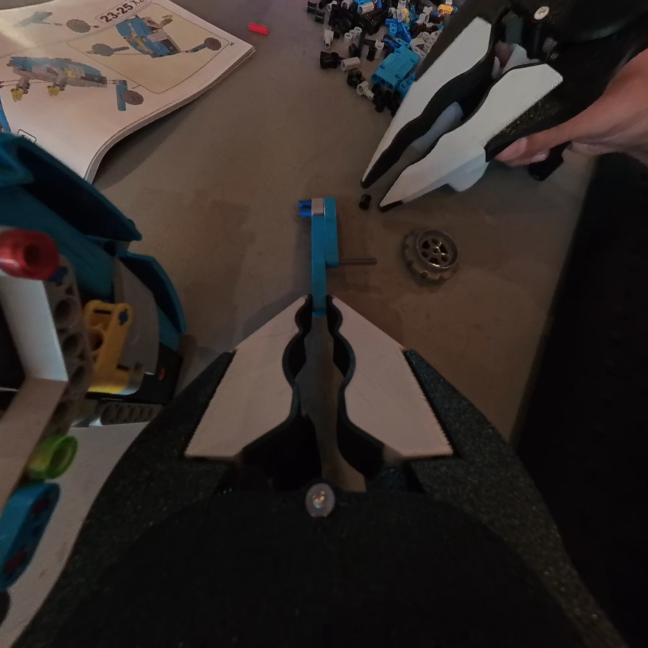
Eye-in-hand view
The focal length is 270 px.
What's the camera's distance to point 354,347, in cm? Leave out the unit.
9.7

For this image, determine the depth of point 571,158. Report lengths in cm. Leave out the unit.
25.8

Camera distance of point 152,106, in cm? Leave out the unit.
18.1

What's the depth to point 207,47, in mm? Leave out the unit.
216

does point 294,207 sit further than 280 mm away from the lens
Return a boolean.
False

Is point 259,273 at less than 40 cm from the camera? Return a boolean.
True

